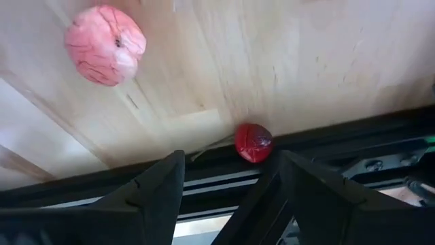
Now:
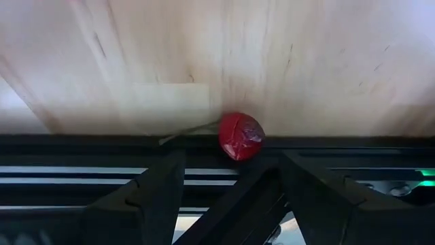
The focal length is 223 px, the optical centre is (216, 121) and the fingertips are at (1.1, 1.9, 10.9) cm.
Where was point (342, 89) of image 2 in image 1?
[330, 85]
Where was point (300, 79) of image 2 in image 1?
[289, 86]
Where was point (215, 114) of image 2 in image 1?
[229, 128]
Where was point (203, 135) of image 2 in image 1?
[224, 146]
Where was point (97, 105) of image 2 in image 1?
[139, 141]
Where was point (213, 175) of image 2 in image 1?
[239, 177]
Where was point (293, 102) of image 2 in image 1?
[290, 105]
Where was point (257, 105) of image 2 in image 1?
[261, 114]
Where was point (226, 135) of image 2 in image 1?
[240, 144]
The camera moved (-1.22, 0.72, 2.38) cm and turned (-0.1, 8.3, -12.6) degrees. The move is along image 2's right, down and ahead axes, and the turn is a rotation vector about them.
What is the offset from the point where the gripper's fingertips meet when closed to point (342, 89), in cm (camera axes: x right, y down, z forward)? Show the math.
In image 1: (330, 85)
Lens distortion: small
Without the rotation = (330, 85) rotated by (0.1, -8.3, 12.6) degrees = (297, 108)
Shift in x = 297 − 342 = -45 px
Pixels from centre = 297 − 216 = 81 px
Depth = (focal length × move right − pixels from centre × move ahead) ÷ shift = (223 × (-1.22) − 81 × 2.38) ÷ (-45) = (-272.06 − 192.78) ÷ (-45) = -464.84 ÷ (-45) = 10.3 cm
Right of the camera = (x − centre x) × depth ÷ focal length = (342 − 216) × 10.3 ÷ 223 = 5.8 cm
Down from the camera = (y − centre y) × depth ÷ focal length = (89 − 121) × 10.3 ÷ 223 = -1.5 cm
Offset = (right, down, depth) − fingertips = (5.8, -1.5, 10.3) − (1.1, 1.9, 10.9) = (4.7, -3.4, -0.6) cm
Between the fingers? no
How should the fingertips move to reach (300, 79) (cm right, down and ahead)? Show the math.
In image 1: (289, 86)
Lens distortion: small
Without the rotation = (289, 86) rotated by (0.1, -8.3, 12.6) degrees = (260, 100)
Shift in x = 260 − 300 = -40 px
Pixels from centre = 260 − 216 = 44 px
Depth = (focal length × move right − pixels from centre × move ahead) ÷ shift = (223 × (-1.22) − 44 × 2.38) ÷ (-40) = (-272.06 − 104.72) ÷ (-40) = -376.78 ÷ (-40) = 9.4 cm
Right of the camera = (x − centre x) × depth ÷ focal length = (300 − 216) × 9.4 ÷ 223 = 3.5 cm
Down from the camera = (y − centre y) × depth ÷ focal length = (79 − 121) × 9.4 ÷ 223 = -1.8 cm
Offset = (right, down, depth) − fingertips = (3.5, -1.8, 9.4) − (1.1, 1.9, 10.9) = (2.4, -3.7, -1.5) cm
Between the fingers? no
